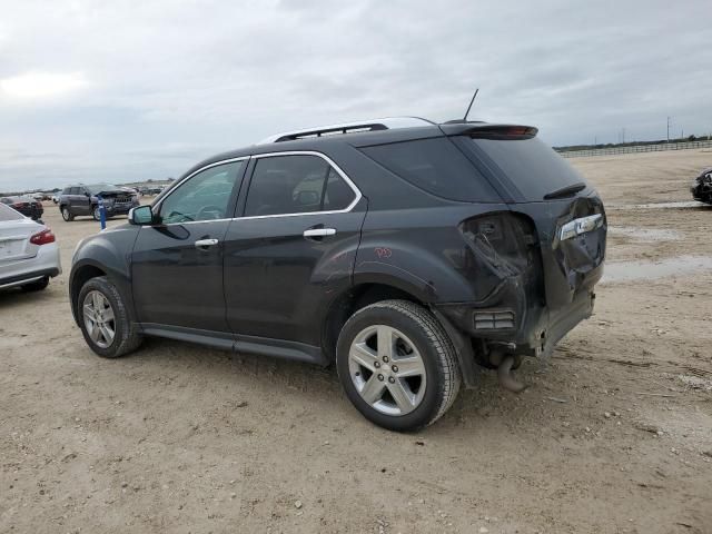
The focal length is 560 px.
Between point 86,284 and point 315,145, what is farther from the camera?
point 86,284

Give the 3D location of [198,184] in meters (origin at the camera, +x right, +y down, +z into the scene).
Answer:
(-1.25, -0.66, 4.42)

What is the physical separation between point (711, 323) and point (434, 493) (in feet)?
12.0

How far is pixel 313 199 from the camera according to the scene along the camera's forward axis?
12.0 feet

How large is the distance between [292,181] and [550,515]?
2510 millimetres

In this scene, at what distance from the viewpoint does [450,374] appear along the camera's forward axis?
3.12 m

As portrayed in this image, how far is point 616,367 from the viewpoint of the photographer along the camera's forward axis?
4.18 metres

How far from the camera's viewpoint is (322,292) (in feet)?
11.6

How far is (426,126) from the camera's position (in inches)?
133

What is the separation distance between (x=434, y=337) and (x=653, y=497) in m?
1.30

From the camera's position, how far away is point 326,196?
11.8 ft

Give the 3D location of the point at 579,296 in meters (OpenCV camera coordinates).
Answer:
(1.40, 0.19, 3.50)

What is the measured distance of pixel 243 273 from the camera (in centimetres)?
393

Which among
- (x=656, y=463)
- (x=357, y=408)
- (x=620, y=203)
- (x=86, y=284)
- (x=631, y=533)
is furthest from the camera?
(x=620, y=203)

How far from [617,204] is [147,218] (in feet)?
51.0

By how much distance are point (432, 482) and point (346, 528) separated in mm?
547

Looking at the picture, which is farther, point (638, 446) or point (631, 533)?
point (638, 446)

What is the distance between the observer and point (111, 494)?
2.94 meters

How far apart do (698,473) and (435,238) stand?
5.90ft

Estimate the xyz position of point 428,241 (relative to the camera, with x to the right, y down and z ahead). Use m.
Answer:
(0.40, -0.14, 3.10)

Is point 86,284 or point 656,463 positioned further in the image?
point 86,284

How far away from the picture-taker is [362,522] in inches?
103

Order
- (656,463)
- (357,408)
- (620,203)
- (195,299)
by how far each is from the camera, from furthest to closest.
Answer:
1. (620,203)
2. (195,299)
3. (357,408)
4. (656,463)
